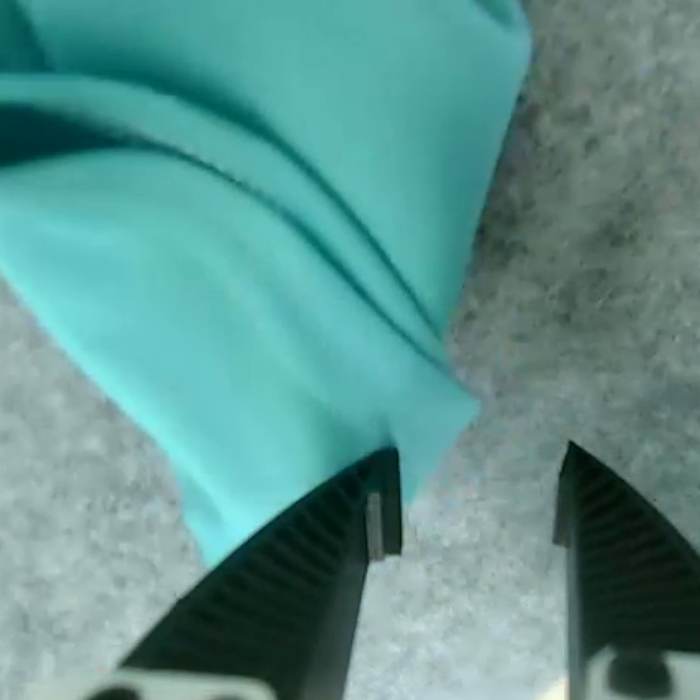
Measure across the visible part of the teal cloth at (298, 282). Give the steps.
True size ~ 9.2 cm
Edge pixels: (6, 282), (460, 282)
Size in pixels = 460 - 6 = 454 px
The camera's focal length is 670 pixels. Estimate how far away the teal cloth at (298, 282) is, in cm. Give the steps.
Distance = focal length * true size / size in pixels = 670 * 9.2 / 454 = 13.6 cm
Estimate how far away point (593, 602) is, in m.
0.089
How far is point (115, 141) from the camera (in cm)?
12.9
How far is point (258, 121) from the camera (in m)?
0.128
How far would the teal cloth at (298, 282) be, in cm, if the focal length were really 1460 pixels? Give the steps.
Distance = focal length * true size / size in pixels = 1460 * 9.2 / 454 = 29.6 cm
